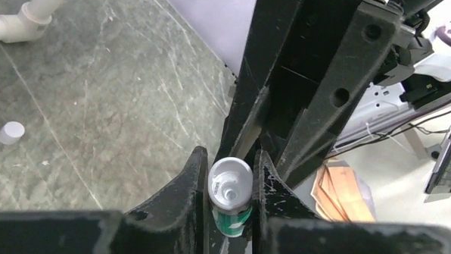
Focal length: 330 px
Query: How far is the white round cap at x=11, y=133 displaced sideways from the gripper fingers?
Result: left: 0.257 m
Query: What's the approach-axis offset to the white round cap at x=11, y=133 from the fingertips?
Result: 0.126 m
